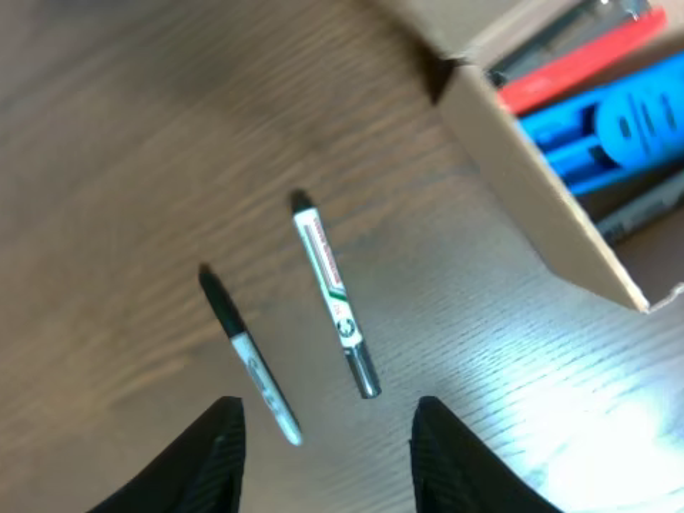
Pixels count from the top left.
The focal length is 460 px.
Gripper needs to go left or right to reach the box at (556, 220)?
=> Right.
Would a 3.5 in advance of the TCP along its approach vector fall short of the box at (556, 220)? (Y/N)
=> Y.
